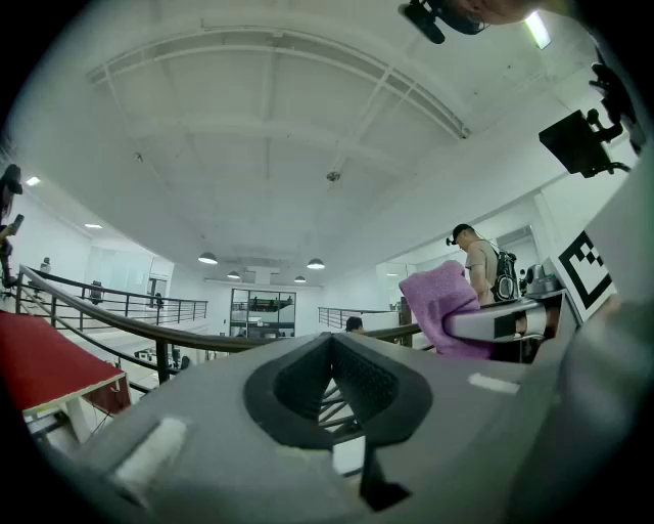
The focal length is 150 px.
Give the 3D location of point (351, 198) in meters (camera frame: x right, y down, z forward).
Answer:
(0.518, -1.404, 3.457)

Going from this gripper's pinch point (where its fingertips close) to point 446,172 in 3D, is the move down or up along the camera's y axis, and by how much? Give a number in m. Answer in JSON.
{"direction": "up", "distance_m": 1.405}

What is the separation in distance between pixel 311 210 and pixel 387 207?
6.210ft

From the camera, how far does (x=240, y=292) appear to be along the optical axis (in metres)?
7.271

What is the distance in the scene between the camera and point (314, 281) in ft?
27.268

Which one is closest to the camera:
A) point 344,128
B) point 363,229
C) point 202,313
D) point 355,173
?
point 344,128

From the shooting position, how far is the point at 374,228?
145.99 inches

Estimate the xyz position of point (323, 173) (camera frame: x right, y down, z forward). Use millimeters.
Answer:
(-109, -1678, 2839)

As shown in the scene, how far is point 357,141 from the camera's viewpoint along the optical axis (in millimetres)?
2050

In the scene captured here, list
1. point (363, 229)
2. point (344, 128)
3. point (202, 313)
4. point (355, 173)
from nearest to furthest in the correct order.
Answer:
1. point (344, 128)
2. point (355, 173)
3. point (363, 229)
4. point (202, 313)

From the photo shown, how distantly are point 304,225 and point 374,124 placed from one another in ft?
10.474

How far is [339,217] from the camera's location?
13.625 feet

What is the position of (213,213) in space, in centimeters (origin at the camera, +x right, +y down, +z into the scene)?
(-325.0, -125.1, 364.9)

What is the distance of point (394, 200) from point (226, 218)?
448.4 centimetres

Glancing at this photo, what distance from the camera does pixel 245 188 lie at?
3.082 meters

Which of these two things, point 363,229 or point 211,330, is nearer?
point 363,229

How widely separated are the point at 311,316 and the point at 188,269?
6.138m

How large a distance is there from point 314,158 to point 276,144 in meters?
0.702

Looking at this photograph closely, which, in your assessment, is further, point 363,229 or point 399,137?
point 363,229

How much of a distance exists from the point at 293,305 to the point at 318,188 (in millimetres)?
6529

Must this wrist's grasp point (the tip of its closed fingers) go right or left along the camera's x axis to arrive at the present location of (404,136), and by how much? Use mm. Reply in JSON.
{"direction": "right", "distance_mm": 1159}

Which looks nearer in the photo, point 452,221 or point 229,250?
point 452,221

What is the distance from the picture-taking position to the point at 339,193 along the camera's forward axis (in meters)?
3.342

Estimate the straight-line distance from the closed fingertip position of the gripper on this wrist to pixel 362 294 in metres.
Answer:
4.851

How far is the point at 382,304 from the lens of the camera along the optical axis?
3.782m

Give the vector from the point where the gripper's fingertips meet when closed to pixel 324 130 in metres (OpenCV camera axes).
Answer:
(-0.073, -1.917, 1.768)

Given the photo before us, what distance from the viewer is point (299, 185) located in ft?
10.270
